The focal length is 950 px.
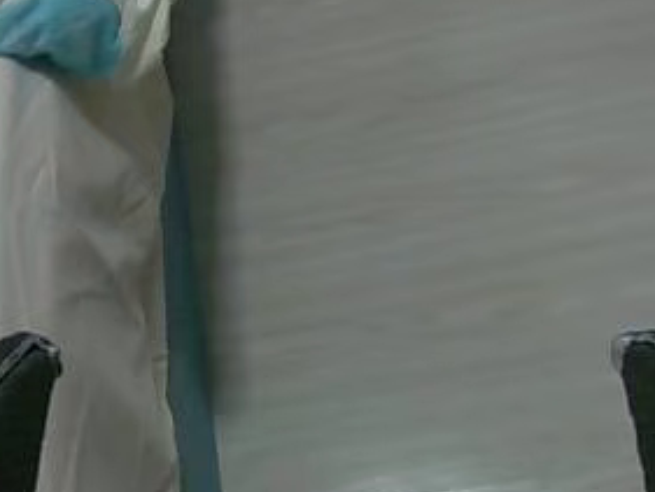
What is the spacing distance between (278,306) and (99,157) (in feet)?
1.408

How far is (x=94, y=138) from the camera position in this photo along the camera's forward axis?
0.619 metres

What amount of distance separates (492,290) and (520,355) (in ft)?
0.258

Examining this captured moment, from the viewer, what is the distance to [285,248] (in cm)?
105.7

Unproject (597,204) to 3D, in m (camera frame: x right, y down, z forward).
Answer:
(0.285, -0.044, 1.039)

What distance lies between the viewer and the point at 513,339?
95.9 cm

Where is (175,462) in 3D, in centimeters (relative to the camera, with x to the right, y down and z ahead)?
(-10.3, 14.8, 65.3)

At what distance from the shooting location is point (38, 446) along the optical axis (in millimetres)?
106

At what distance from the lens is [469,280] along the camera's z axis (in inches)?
39.45

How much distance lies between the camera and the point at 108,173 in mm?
624

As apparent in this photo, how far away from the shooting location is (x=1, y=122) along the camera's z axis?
537mm

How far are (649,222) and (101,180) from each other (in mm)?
626

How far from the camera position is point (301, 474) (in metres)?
0.907

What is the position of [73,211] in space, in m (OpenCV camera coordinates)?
(-0.146, -0.020, 0.553)

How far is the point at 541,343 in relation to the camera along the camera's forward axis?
95.2 cm

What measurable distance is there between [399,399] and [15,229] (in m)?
0.520
